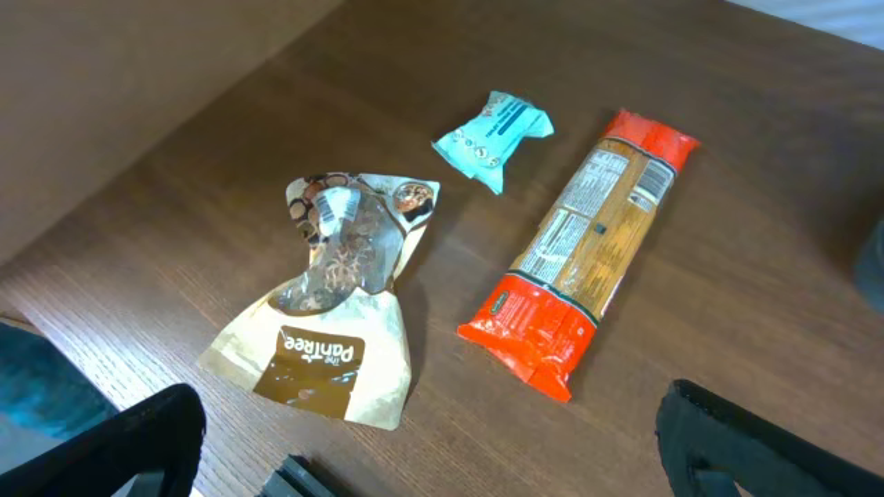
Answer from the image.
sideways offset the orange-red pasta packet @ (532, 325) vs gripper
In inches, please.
right by 2.7
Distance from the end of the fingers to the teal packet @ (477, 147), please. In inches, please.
14.0
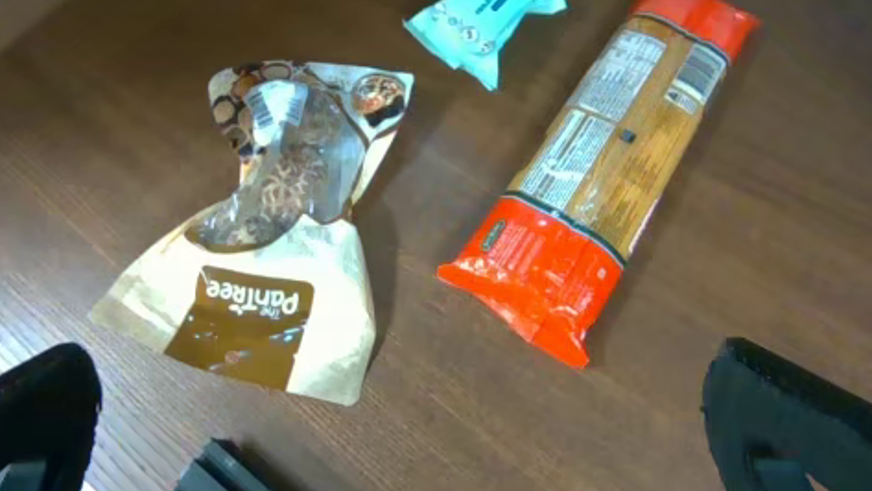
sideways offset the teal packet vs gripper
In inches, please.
right by 1.2
